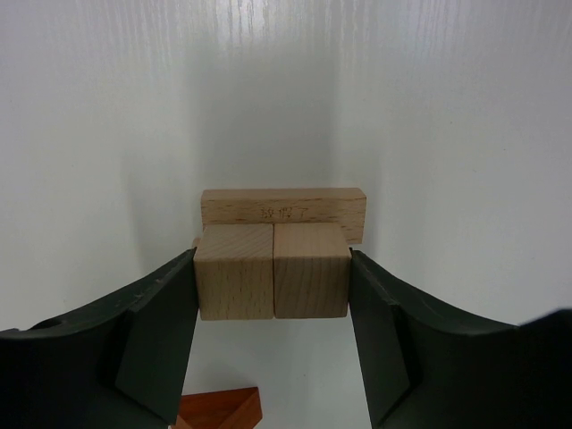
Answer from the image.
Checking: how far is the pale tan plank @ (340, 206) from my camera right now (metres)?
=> 0.159 metres.
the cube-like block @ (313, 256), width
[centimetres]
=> 2.9 centimetres.
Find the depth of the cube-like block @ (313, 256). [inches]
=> 5.3 inches.
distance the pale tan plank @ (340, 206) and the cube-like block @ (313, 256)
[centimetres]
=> 3.6 centimetres.
